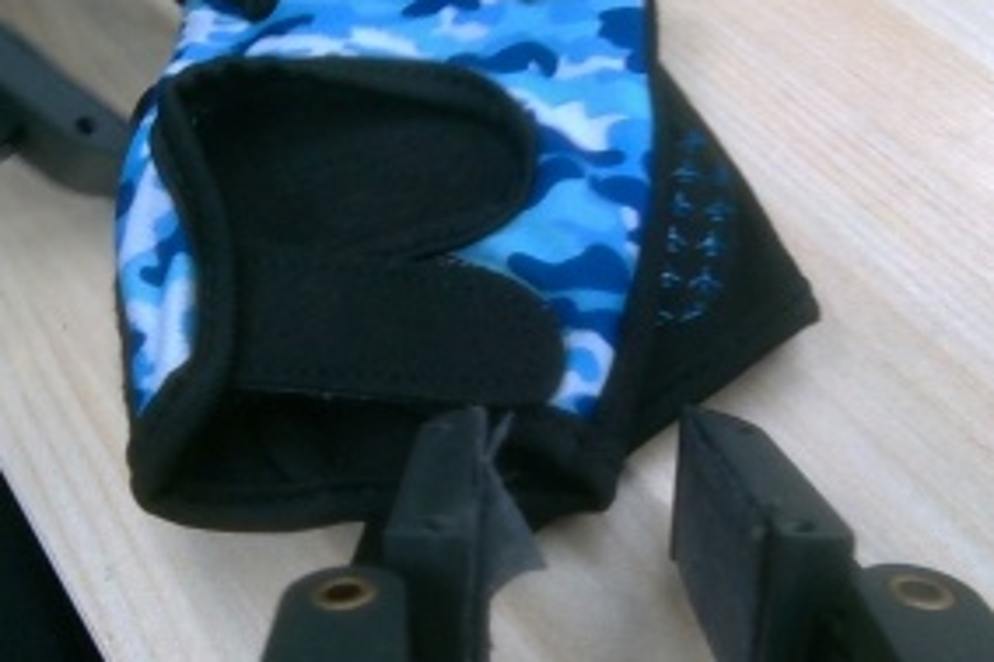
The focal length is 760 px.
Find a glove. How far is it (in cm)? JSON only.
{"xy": [446, 225], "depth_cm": 11.3}
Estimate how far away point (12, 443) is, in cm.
13.3
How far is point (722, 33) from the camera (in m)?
0.158
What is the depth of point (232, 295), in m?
0.097
